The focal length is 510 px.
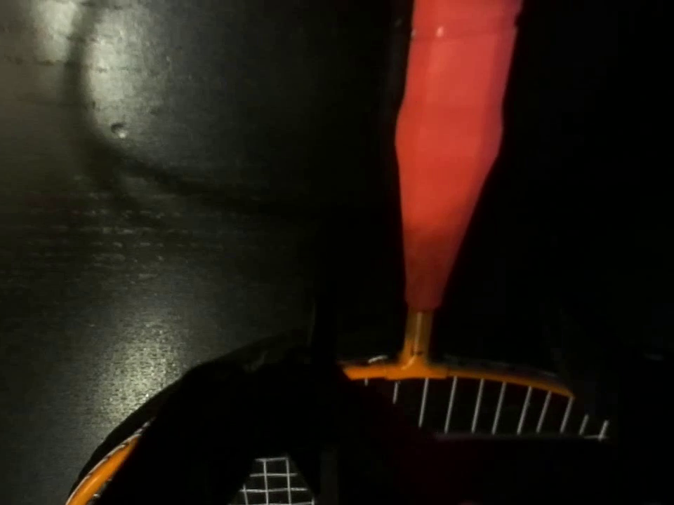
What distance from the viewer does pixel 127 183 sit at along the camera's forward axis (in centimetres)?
14.9

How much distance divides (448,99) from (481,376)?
100 mm

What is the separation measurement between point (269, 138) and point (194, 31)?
0.105ft

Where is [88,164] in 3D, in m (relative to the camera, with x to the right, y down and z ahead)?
(-0.069, -0.025, 0.146)

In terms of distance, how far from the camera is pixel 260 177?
14.9 cm

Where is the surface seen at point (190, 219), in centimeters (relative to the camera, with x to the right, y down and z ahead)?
(-4.4, -1.0, 15.5)

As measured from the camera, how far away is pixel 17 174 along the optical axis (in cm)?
14.6

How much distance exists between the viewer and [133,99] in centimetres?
13.8

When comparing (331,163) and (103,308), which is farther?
(103,308)

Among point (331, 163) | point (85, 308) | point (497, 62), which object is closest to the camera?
point (497, 62)

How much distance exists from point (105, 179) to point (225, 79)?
1.79 inches

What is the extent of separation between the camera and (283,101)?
139 mm

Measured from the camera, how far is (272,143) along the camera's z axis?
0.145 metres

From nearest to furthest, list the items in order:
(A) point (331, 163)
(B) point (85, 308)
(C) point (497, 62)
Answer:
(C) point (497, 62) → (A) point (331, 163) → (B) point (85, 308)

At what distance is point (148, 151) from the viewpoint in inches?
5.70

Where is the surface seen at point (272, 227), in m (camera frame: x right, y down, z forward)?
(-0.019, -0.008, 0.157)

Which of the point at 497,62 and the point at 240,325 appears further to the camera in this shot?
the point at 240,325

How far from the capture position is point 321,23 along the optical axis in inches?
5.13

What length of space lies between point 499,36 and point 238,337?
121 mm

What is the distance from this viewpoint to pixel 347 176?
0.150m

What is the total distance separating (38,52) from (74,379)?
0.109 meters

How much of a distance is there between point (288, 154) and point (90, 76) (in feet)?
0.177

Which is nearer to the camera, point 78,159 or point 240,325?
point 78,159
